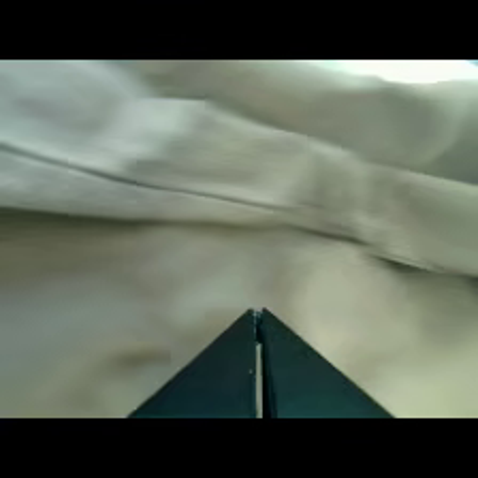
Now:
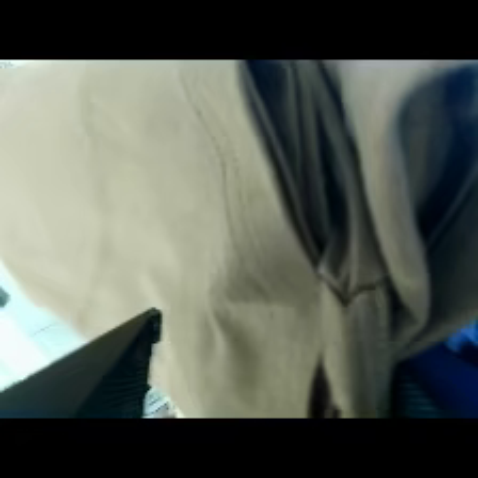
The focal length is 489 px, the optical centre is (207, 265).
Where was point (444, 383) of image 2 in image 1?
on the gripper
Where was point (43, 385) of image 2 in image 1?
on the gripper
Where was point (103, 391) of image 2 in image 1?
on the gripper
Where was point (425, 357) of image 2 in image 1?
on the gripper
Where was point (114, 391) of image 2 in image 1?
on the gripper
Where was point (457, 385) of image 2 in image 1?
on the gripper
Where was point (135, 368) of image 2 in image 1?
on the gripper
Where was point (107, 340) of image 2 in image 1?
on the gripper
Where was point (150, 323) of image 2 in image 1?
on the gripper
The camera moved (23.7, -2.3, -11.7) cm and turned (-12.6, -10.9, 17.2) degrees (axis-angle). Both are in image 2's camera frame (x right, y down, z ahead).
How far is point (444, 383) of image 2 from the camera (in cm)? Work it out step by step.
In image 1: it moves with the camera, so can't triangulate
Depth by eye ~ 11.1 cm
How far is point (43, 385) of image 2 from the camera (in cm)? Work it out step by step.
In image 1: it moves with the camera, so can't triangulate
Depth by eye ~ 11.0 cm
